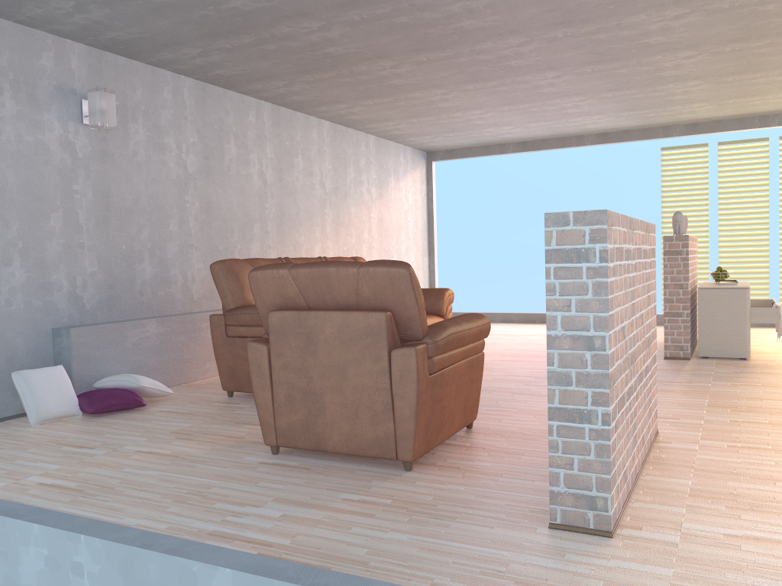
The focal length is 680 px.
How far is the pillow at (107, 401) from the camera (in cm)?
435.7
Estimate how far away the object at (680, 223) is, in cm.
600.6
